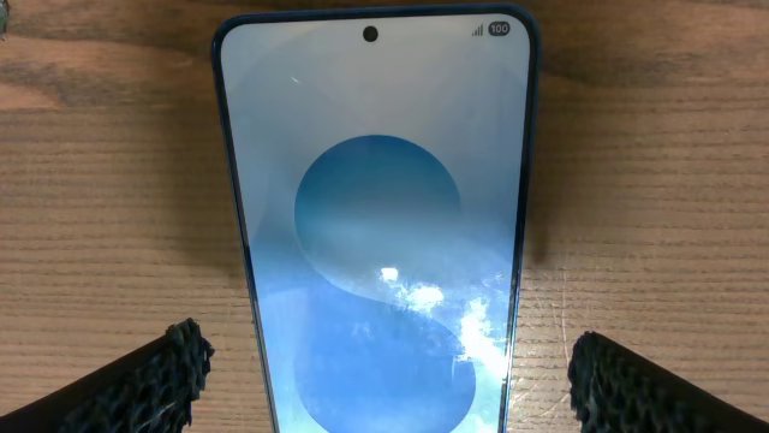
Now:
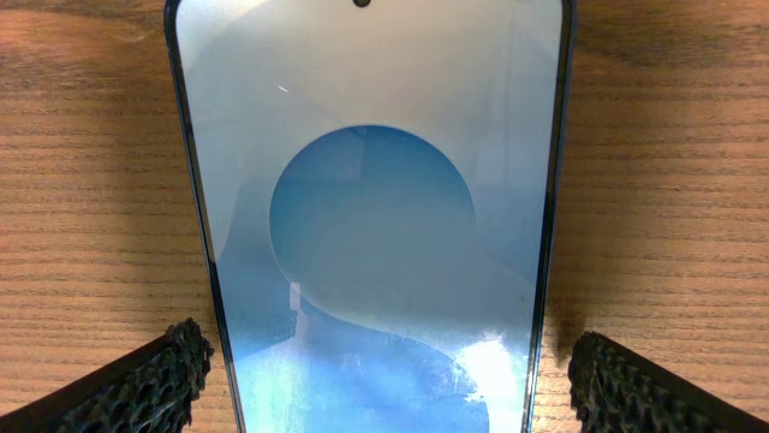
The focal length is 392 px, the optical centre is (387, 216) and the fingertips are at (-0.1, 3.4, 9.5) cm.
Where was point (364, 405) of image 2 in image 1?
[371, 366]
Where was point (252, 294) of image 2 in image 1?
[279, 273]
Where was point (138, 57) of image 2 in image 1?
[186, 78]
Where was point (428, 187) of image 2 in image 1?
[423, 185]
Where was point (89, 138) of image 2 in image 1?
[143, 145]
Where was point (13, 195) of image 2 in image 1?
[79, 191]
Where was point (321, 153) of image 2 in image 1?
[337, 156]
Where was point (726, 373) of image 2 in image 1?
[674, 339]
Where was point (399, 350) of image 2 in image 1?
[400, 318]
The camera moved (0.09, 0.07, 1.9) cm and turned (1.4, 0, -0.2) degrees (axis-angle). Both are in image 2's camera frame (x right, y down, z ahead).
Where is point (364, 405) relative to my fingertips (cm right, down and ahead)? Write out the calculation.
Match in image 1: (371, 366)
Lens distortion: small
Corrected for the turn = (371, 366) rotated by (-1.4, 0, 0.2) degrees = (370, 377)
Shift in y = 377 - 405 = -28 px
Pixels from centre = 377 - 216 = 161 px
Depth = (focal length · move down - pixels from centre · move ahead) / shift = (392 · 0.07 - 161 · 1.9) / (-28) = (27.44 - 305.9) / (-28) = -278.46 / (-28) = 9.9 cm
Right of the camera = (x - centre x) · depth / focal length = (364 - 387) · 9.9 / 392 = -0.6 cm
Down from the camera = (y - centre y) · depth / focal length = (405 - 216) · 9.9 / 392 = 4.8 cm
From the fingertips = (right, down, depth) - fingertips = (-0.6, 4.8, 9.9) - (-0.1, 3.4, 9.5) = (-0.5, 1.4, 0.4) cm
Between the fingers? maybe
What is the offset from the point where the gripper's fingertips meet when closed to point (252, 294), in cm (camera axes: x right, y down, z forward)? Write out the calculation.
Match in image 1: (279, 273)
Lens distortion: small
Corrected for the turn = (279, 273) rotated by (-1.4, 0, 0.2) degrees = (278, 282)
Shift in x = 278 - 252 = 26 px
Pixels from centre = 278 - 387 = -109 px
Depth = (focal length · move right - pixels from centre · move ahead) / shift = (392 · 0.09 - (-109) · 1.9) / 26 = (35.28 - (-207.1)) / 26 = 242.38 / 26 = 9.3 cm
Right of the camera = (x - centre x) · depth / focal length = (252 - 387) · 9.3 / 392 = -3.2 cm
Down from the camera = (y - centre y) · depth / focal length = (294 - 216) · 9.3 / 392 = 1.9 cm
From the fingertips = (right, down, depth) - fingertips = (-3.2, 1.9, 9.3) - (-0.1, 3.4, 9.5) = (-3.1, -1.5, -0.2) cm
Between the fingers? maybe
